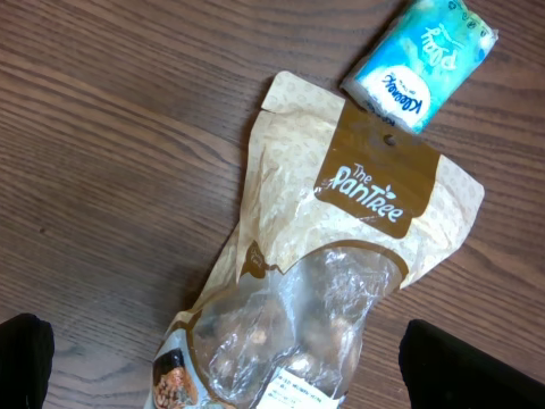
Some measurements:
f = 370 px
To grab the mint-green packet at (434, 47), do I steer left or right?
Right, as far as I can tell.
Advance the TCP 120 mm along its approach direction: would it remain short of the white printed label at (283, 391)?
nope
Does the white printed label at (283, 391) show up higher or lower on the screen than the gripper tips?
The white printed label at (283, 391) is lower in the frame.
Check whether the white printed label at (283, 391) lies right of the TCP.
yep
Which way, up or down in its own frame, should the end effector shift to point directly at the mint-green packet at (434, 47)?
For pointing at the mint-green packet at (434, 47), the required vertical shift in gripper coordinates is up.
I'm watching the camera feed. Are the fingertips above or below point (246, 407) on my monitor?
The fingertips appear above point (246, 407) in the photo.
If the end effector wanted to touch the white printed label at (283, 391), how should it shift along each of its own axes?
It's 36 mm right, 120 mm down and 74 mm forward.
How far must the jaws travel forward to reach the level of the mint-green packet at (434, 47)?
155 mm along the approach axis.
